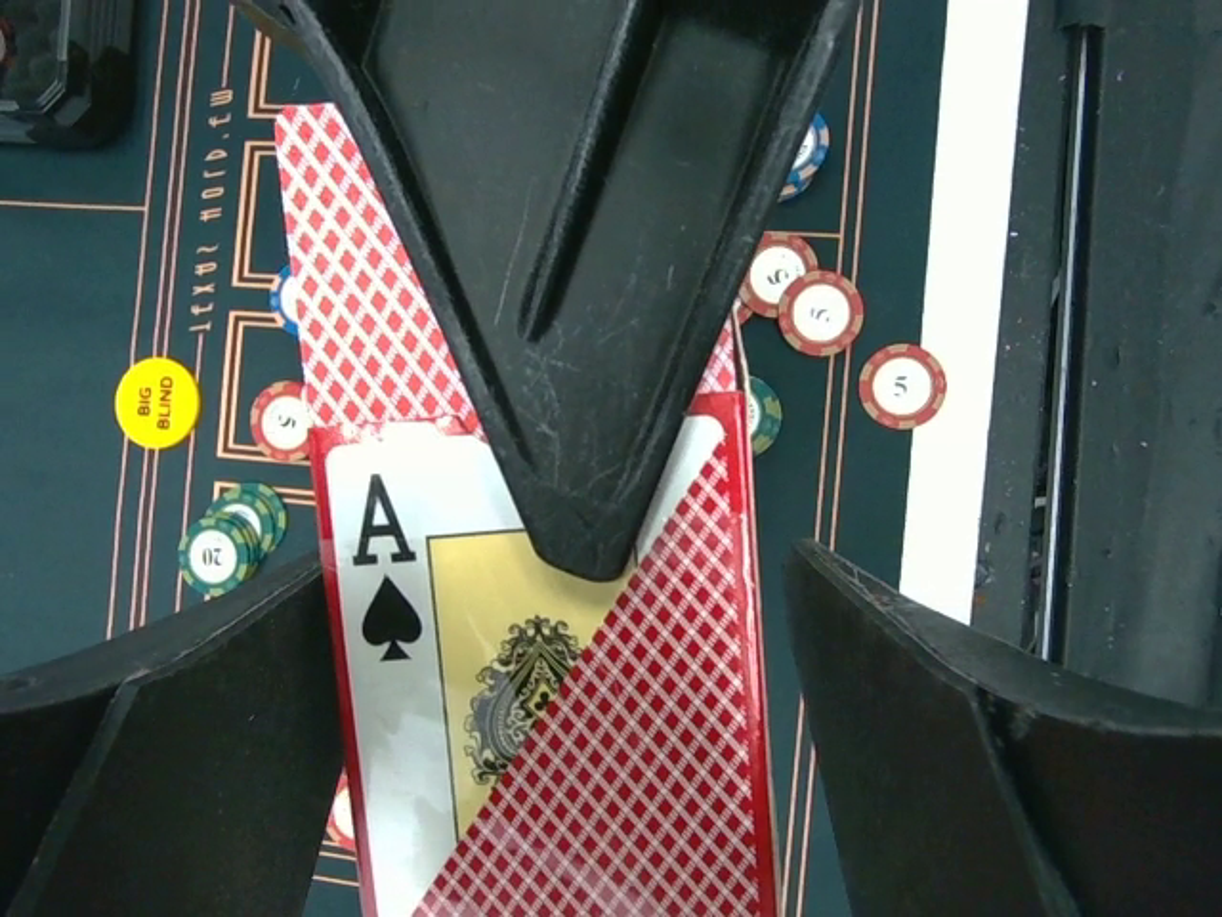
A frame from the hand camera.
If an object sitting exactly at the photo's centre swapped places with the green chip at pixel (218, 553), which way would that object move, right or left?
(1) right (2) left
(2) left

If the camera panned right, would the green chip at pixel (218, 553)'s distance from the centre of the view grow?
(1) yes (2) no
(1) yes

